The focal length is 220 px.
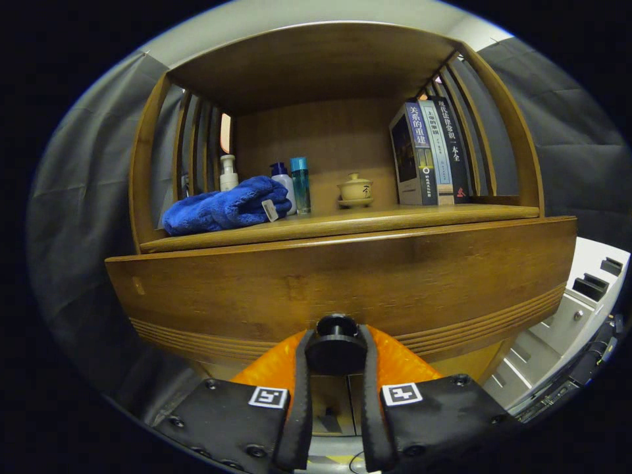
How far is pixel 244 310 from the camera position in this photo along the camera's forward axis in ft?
0.564

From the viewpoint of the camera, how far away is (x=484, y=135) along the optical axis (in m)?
0.247

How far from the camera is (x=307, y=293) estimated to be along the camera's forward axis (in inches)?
6.41

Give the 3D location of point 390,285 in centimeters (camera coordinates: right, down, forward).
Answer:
(5.7, 4.3, 15.6)

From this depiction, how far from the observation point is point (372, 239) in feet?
0.500

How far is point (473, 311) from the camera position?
0.148 metres

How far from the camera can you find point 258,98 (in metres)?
0.456

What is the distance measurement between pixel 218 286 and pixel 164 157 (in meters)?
0.410

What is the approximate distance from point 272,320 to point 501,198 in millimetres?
375

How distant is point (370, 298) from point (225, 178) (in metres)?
0.464

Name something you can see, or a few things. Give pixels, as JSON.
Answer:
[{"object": "wooden cabinet", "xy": [338, 72]}, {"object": "tabletop", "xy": [370, 221]}, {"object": "black drawer knob", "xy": [337, 343]}]

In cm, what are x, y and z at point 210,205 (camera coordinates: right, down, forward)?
(-13.7, -4.7, 25.5)

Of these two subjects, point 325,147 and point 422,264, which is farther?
point 325,147

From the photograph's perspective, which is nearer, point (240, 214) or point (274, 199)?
point (240, 214)

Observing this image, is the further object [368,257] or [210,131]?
[210,131]

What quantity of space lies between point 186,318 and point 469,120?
55.5 cm

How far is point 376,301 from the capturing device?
158 millimetres

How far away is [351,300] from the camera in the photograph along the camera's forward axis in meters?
0.159
